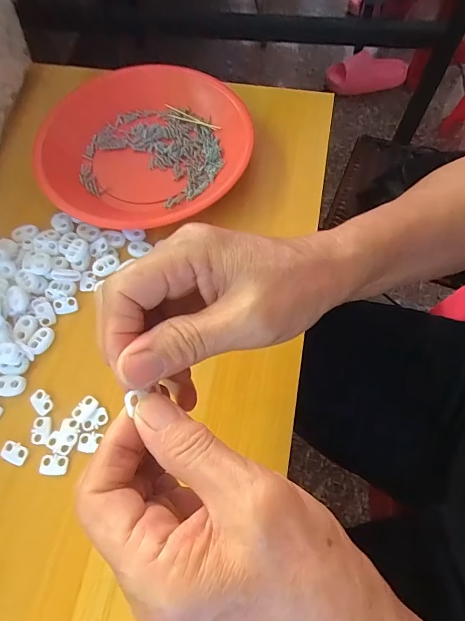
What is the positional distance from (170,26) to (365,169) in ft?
3.496

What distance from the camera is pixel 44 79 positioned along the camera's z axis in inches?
17.40

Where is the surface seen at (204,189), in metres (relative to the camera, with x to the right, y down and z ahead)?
(-0.026, -0.109, 0.341)

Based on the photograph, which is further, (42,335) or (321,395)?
(321,395)

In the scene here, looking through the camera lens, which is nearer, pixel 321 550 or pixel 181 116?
pixel 321 550

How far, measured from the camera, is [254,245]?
18.0cm

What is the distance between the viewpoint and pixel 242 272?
171 mm

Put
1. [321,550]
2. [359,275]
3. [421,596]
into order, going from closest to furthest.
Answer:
[321,550] → [359,275] → [421,596]

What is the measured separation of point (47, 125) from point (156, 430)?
0.315 metres

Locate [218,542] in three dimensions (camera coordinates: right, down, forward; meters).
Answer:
(-0.005, 0.084, 0.138)

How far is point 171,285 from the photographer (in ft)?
0.567

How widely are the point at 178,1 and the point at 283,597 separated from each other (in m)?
1.558

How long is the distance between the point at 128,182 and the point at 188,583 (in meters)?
0.325

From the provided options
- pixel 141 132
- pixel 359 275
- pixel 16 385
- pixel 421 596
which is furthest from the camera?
pixel 141 132

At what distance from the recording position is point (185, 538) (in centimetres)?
13.9

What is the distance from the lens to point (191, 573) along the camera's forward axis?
0.130 m

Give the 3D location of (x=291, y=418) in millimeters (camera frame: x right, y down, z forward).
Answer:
(42, 76, 269)

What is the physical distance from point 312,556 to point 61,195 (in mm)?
314

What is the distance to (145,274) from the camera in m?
0.168

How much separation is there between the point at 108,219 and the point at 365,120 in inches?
41.40

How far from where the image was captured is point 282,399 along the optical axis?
10.69 inches

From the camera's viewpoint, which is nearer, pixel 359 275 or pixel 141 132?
pixel 359 275

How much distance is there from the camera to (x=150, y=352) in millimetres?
167
